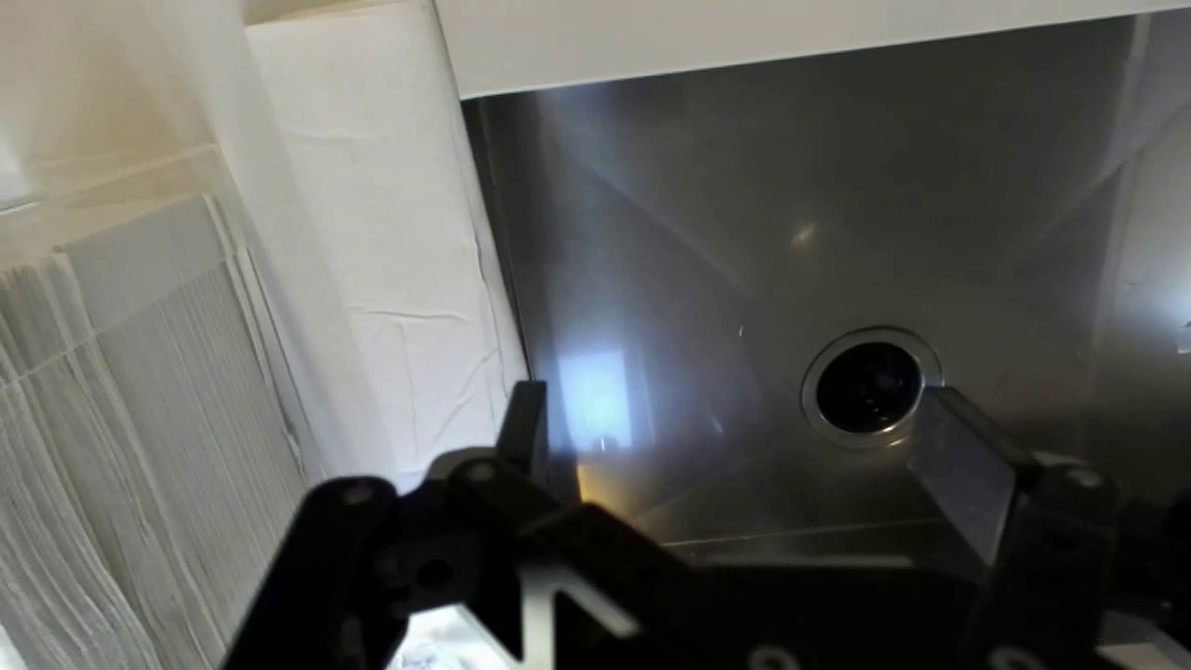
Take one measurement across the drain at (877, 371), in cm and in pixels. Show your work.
Actual size ≈ 11.1 cm
Opposite edges: (831, 440), (905, 331)
Apparent size = √((905 − 831)² + (440 − 331)²) = 132 px
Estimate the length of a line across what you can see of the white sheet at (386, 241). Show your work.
Actual size ≈ 7.9 cm
Opposite edges: (326, 255), (487, 220)
Apparent size = √((487 − 326)² + (255 − 220)²) = 165 px
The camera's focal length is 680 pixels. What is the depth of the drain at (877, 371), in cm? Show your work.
Depth = focal length × actual size ÷ apparent size = 680 × 11.1 ÷ 132 = 57.2 cm
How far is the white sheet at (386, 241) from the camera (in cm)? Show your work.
Depth = focal length × actual size ÷ apparent size = 680 × 7.9 ÷ 165 = 32.6 cm
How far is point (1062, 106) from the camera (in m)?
0.48
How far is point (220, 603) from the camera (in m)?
0.31
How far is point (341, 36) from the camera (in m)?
0.29
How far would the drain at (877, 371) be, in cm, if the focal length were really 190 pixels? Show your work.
Depth = focal length × actual size ÷ apparent size = 190 × 11.1 ÷ 132 = 16.0 cm
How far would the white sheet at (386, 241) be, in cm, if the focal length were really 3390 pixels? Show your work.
Depth = focal length × actual size ÷ apparent size = 3390 × 7.9 ÷ 165 = 162.3 cm
